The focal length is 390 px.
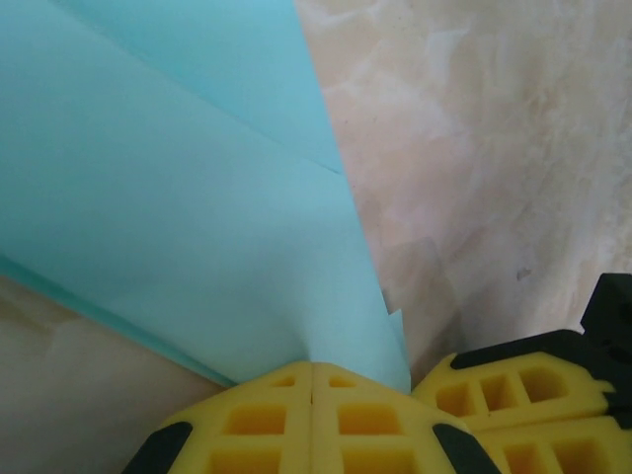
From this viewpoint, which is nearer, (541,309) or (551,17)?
(551,17)

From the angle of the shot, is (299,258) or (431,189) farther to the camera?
(431,189)

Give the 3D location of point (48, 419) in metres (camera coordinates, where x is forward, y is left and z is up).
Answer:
(0.062, 0.042, -0.029)

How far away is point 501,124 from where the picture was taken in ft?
0.441

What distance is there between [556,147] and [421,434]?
6.13 inches

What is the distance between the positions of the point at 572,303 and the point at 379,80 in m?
0.192

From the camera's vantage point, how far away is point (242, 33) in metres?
0.071

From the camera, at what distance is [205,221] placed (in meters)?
0.072

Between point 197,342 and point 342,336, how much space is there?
0.039 metres

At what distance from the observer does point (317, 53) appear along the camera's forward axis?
0.270 ft

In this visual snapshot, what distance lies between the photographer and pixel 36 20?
53mm

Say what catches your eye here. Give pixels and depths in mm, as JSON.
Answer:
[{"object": "paper", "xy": [197, 197], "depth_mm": 70}]

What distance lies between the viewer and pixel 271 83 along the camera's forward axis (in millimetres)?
76

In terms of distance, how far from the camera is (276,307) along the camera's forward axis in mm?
84

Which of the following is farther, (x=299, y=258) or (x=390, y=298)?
(x=390, y=298)

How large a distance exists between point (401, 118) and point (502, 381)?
76mm

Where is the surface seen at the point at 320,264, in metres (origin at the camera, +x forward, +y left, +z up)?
(0.090, -0.002, -0.006)

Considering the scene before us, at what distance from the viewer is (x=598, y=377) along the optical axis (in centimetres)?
9.3
